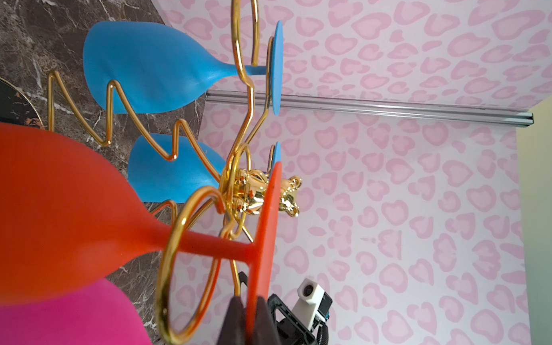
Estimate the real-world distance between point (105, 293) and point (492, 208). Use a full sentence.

Measured point to point, point (105, 293) and point (492, 208) are 95.9 cm apart.

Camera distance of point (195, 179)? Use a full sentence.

Measured from the camera, point (195, 179) is 29.9 cm away.

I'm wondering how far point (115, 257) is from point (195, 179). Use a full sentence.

The direct distance between point (195, 179) and point (115, 257) works out to 19.0 cm.

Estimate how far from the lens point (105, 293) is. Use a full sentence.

In this image, the depth of point (105, 293) is roughly 17.8 cm.

